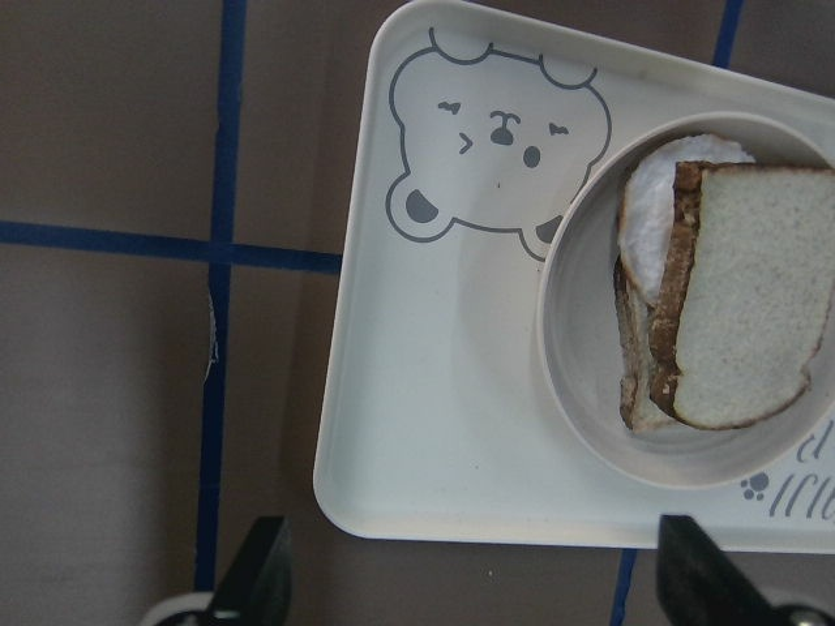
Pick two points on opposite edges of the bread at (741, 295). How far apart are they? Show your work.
True size ≈ 13.1 cm
Endpoints: (734, 426), (750, 165)
Apparent size = √((750 - 734)² + (426 - 165)²) = 261 px
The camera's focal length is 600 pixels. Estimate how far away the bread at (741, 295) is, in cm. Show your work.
Distance = focal length · true size / apparent size = 600 · 13.1 / 261 = 30.1 cm
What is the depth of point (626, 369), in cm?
32.9
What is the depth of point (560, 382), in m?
0.319
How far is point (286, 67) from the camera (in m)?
0.289
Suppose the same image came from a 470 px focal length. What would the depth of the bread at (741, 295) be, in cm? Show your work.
Distance = focal length · true size / apparent size = 470 · 13.1 / 261 = 23.6 cm
